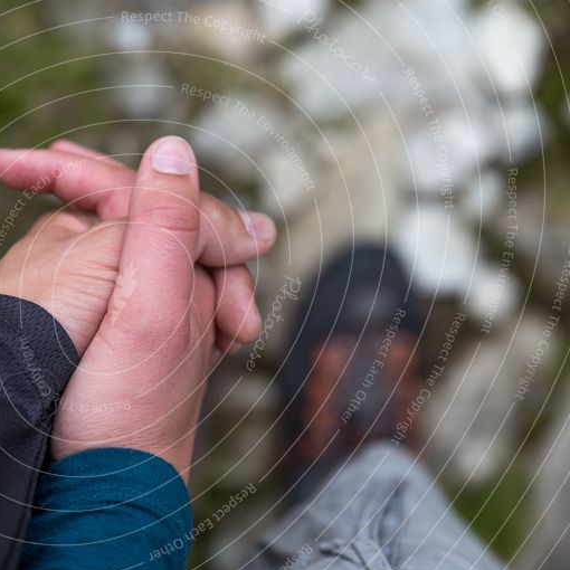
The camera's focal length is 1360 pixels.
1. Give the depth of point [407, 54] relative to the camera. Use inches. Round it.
44 in.
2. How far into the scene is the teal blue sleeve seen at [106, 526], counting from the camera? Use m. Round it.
0.68 m.
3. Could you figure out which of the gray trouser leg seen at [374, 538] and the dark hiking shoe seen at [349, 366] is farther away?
The dark hiking shoe.
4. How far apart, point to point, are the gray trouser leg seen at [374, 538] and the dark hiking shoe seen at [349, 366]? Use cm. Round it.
34 cm.
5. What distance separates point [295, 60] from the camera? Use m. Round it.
1.13 m.
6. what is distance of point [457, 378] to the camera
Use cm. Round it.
113 cm.
